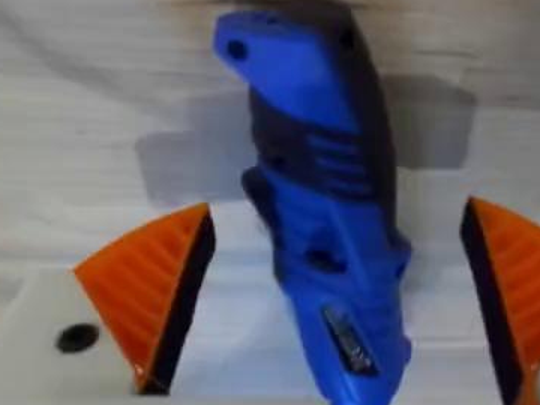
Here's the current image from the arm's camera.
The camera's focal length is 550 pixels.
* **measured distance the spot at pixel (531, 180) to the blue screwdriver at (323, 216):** 10.6 centimeters.
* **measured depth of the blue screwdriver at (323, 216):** 19.9 centimeters.
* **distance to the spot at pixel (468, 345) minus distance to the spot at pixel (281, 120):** 11.6 centimeters.
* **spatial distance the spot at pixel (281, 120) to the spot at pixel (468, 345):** 19.1 centimeters.
